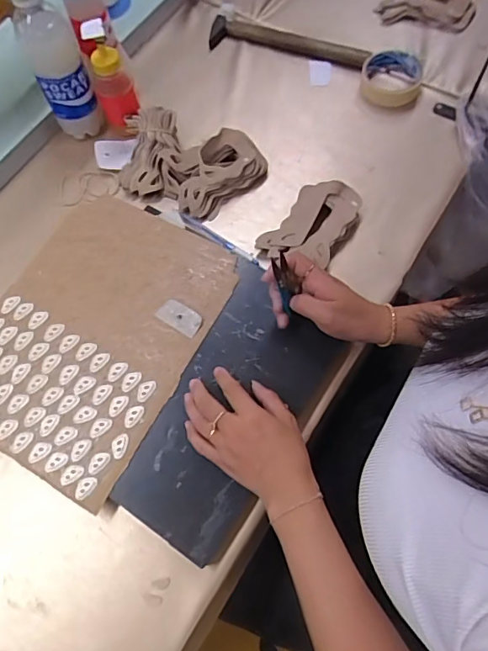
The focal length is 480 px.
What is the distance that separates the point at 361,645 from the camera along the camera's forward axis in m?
0.361

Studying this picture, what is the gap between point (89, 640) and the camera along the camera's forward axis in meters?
0.456

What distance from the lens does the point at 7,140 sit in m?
0.705

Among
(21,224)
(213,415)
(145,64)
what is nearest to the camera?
(213,415)

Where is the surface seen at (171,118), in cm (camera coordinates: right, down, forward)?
(-9.6, -27.4, 63.1)

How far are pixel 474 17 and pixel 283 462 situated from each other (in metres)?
0.737

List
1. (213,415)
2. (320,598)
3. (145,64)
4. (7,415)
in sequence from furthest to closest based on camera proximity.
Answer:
(145,64) > (7,415) > (213,415) > (320,598)

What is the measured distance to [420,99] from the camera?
2.248 ft

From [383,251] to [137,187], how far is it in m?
0.331

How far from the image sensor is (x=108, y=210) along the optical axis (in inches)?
23.82

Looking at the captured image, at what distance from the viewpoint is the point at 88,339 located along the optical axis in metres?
0.543

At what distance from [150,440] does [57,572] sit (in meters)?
0.157

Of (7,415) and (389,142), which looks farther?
(389,142)

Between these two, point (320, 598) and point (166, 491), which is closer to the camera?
point (320, 598)

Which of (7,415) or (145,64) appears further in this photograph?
(145,64)

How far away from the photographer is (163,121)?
2.045 ft

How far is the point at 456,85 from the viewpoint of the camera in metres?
0.689

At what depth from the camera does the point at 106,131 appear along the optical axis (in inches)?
27.32

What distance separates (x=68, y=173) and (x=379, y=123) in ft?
1.468

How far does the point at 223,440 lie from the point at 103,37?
49.4 centimetres

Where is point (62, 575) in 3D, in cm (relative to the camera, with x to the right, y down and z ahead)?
(-18.2, 25.1, 47.9)

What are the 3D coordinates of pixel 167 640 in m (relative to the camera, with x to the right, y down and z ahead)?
(-0.072, 0.298, 0.453)

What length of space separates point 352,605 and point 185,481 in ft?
0.625
